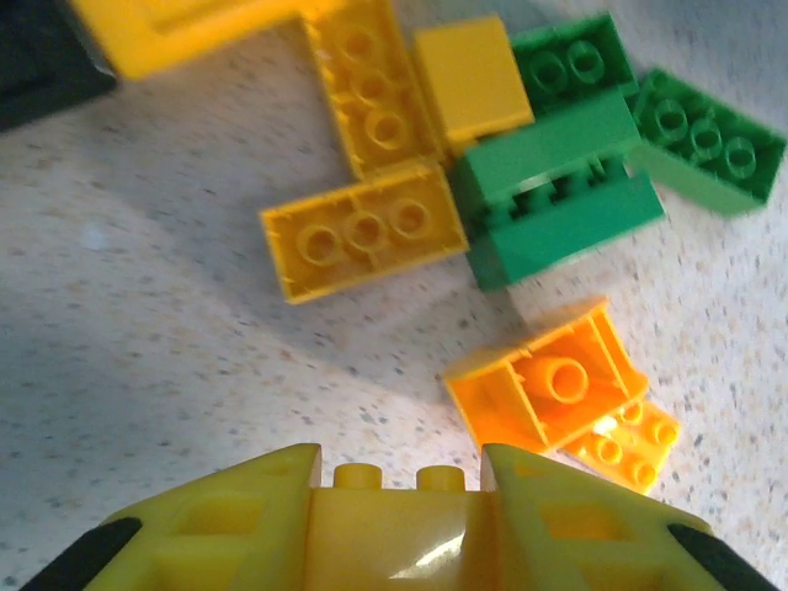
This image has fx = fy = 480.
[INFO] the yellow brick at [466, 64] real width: 1.3 inches.
